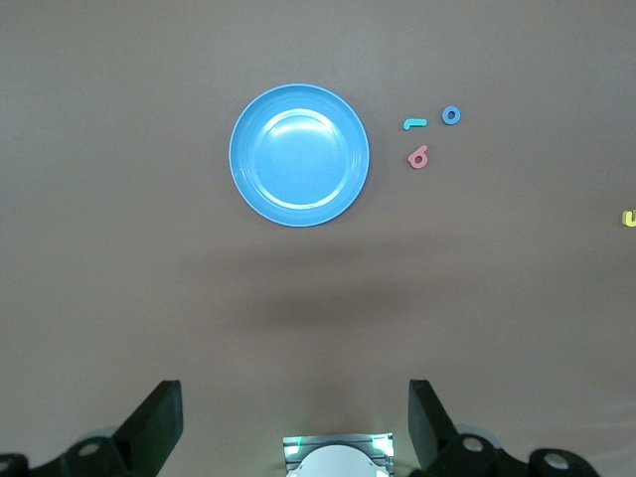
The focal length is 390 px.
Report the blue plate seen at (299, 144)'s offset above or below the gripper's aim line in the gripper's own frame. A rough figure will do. up by 17 centimeters
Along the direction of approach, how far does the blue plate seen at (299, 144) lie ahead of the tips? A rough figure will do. 41 centimeters
